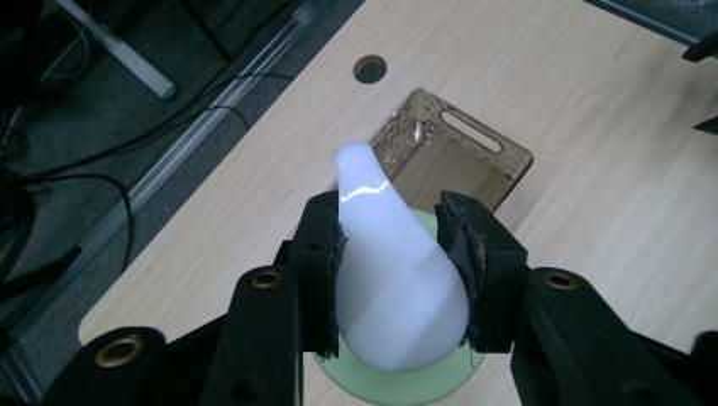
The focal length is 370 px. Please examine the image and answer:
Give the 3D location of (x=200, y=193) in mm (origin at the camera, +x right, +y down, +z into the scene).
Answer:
(-226, -14, 523)

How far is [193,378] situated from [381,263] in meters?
0.05

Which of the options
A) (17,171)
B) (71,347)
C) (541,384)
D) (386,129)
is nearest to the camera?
(541,384)

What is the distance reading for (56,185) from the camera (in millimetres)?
1329

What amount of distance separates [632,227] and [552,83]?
0.20 metres

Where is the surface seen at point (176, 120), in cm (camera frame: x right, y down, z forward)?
(-65.5, -29.7, 131.5)

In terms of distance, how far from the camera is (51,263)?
3.999ft

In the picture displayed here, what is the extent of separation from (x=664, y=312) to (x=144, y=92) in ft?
5.22

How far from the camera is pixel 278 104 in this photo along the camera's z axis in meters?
0.54

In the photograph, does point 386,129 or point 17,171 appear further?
point 17,171

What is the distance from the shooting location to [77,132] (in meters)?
1.38

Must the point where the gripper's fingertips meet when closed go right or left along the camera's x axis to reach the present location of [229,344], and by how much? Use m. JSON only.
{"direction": "left", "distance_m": 0.029}

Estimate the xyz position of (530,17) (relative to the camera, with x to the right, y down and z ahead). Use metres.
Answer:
(0.241, -0.261, 0.513)

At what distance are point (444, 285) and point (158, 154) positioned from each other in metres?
1.42

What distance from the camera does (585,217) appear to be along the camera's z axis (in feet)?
1.41

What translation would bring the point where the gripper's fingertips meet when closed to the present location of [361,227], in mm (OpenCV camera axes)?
(-9, -1, -8)

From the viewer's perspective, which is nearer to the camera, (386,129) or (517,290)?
(517,290)

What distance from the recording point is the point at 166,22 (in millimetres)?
1444

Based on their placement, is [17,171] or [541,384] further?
[17,171]

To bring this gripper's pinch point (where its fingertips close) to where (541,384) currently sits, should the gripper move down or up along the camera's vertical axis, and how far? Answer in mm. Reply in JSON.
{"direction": "down", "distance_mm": 26}

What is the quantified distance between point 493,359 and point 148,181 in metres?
1.26

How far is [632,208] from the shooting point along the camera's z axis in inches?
16.73

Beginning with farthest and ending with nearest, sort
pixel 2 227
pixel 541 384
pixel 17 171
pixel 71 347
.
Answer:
pixel 17 171
pixel 2 227
pixel 71 347
pixel 541 384

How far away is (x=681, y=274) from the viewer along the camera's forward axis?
0.40 meters

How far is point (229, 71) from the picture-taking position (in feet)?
4.37

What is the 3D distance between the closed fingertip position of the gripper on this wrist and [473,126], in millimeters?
337

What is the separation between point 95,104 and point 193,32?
46.4cm
